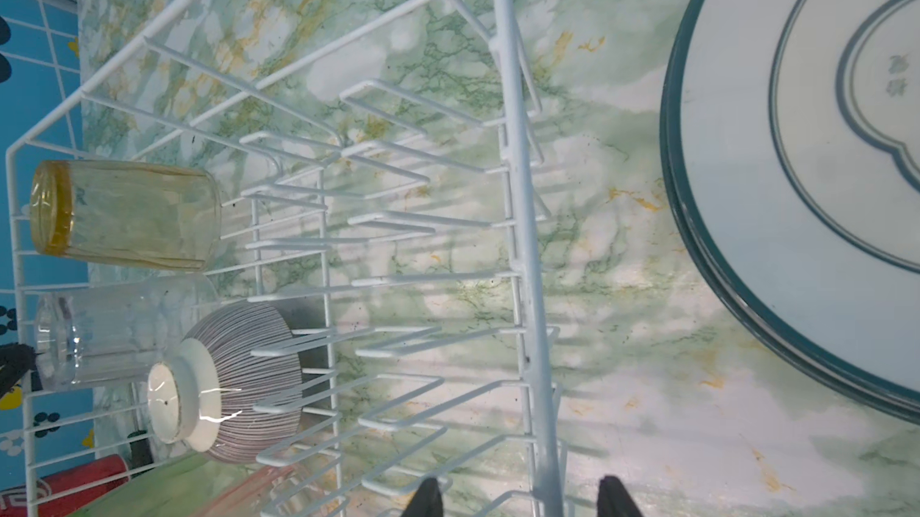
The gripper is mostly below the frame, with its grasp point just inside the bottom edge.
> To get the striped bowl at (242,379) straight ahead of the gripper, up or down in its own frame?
down
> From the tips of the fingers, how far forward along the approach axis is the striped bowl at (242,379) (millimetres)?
144
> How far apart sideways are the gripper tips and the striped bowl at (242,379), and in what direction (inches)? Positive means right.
-6.9
